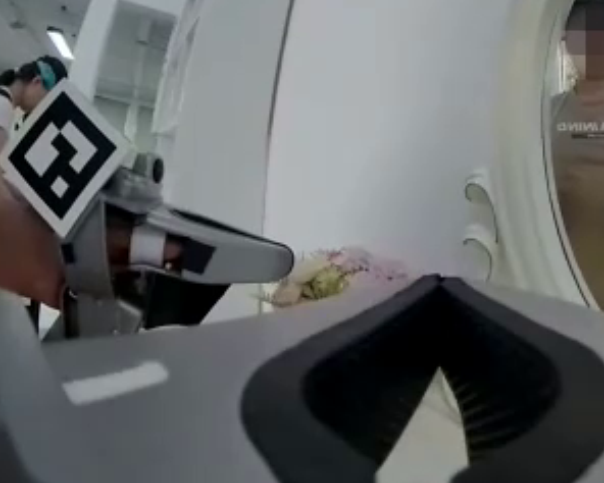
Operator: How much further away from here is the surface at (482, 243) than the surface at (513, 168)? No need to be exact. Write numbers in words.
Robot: five centimetres
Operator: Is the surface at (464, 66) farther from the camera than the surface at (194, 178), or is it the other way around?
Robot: the surface at (194, 178)
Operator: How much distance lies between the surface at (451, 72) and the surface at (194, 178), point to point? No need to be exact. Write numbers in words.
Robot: sixty-eight centimetres
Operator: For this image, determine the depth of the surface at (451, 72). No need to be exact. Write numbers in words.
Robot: thirty-one centimetres
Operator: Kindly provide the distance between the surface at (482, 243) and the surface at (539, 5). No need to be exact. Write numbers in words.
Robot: twenty-six centimetres
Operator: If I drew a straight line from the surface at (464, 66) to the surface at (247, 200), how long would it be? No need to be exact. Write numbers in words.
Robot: seventy centimetres
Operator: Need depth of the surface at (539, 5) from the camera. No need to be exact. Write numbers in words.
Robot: seventeen centimetres
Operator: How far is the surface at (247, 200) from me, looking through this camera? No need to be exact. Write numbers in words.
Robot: ninety centimetres
